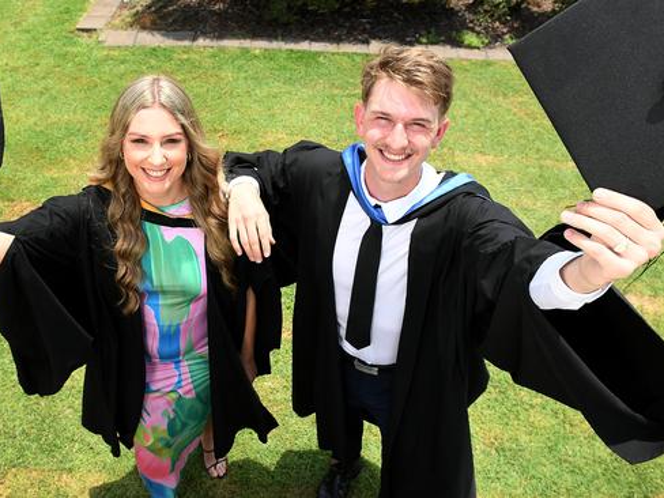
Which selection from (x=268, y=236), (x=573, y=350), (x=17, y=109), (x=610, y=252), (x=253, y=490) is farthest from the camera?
(x=17, y=109)

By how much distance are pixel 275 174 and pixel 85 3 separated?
6649 millimetres

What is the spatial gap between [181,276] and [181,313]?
0.16 metres

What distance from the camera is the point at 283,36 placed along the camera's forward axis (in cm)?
775

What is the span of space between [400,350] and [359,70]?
5.31 metres

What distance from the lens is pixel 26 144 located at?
19.0 feet

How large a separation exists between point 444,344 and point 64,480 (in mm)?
2248

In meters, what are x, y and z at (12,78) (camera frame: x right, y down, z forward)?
(-3.18, -1.70, 6.65)

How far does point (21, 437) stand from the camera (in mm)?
3619

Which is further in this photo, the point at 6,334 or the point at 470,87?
the point at 470,87

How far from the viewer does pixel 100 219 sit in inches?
95.5

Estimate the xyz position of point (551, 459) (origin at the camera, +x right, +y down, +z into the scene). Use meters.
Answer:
(1.18, 1.13, 3.72)

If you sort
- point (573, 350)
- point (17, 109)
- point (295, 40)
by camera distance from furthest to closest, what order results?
1. point (295, 40)
2. point (17, 109)
3. point (573, 350)

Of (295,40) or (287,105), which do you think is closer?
(287,105)

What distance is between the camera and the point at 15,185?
5.33 meters

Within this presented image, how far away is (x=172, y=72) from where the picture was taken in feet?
22.6

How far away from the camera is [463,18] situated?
27.3ft

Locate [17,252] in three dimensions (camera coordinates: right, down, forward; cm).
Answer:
(-106, 1, 225)

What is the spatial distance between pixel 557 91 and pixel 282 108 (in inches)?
192

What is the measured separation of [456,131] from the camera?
250 inches

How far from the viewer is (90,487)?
135 inches

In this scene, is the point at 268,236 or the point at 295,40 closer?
the point at 268,236

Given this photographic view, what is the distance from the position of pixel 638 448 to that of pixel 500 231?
0.73m
